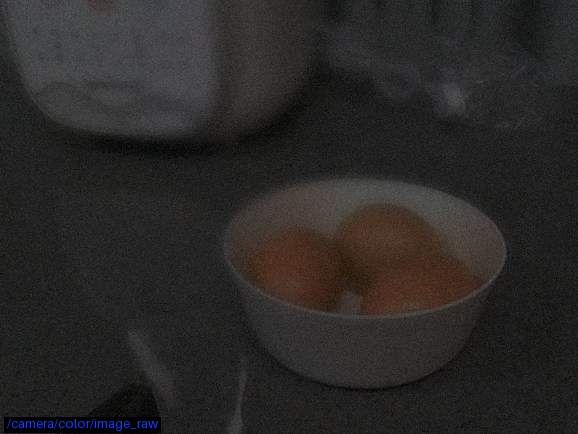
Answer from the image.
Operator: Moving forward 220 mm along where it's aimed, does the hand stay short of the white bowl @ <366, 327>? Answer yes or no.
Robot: no
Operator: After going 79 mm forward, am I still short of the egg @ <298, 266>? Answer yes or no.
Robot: yes
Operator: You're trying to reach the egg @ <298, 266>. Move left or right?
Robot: left
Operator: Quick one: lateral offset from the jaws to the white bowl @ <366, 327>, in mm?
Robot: left by 3 mm
